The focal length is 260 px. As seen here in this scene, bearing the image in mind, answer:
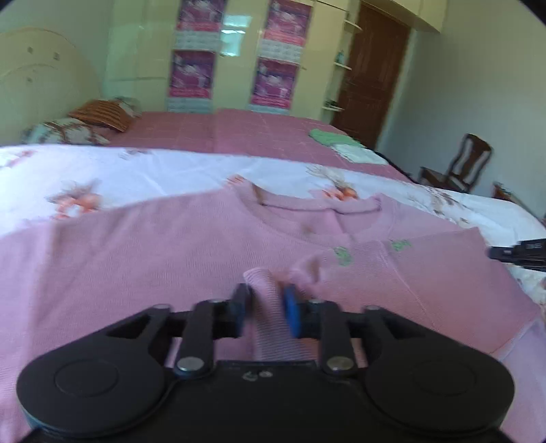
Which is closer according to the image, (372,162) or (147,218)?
(147,218)

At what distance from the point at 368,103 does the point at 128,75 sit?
263.5 cm

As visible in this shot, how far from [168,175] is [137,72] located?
2174 millimetres

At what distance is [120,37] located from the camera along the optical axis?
54.73 inches

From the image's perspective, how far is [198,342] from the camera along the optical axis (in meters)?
0.070

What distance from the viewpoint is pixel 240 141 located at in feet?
3.749

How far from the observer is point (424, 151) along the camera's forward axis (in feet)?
7.951

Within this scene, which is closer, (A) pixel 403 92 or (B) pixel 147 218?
(B) pixel 147 218

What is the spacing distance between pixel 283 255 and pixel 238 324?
0.088 metres

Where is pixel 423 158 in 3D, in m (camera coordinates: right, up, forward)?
(1.802, 0.870, 2.442)

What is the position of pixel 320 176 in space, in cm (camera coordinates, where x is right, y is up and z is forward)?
(6.9, 7.4, 31.6)

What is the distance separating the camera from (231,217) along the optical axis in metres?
0.197

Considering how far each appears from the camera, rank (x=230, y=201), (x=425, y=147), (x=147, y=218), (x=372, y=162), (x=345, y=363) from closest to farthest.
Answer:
(x=345, y=363) → (x=147, y=218) → (x=230, y=201) → (x=372, y=162) → (x=425, y=147)

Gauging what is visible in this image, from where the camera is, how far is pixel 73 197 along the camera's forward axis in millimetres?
202

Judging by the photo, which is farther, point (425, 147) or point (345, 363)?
point (425, 147)

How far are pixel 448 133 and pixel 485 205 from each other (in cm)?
238.2

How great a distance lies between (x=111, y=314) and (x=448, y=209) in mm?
457

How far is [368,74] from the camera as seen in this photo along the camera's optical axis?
7.900 ft

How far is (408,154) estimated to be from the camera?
8.754ft

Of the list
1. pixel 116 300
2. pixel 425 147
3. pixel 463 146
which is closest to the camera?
pixel 116 300

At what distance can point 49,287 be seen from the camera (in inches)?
4.57

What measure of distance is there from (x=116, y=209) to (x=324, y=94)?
2.505 m

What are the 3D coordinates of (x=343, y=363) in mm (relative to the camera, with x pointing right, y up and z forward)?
(21, -35, 60)
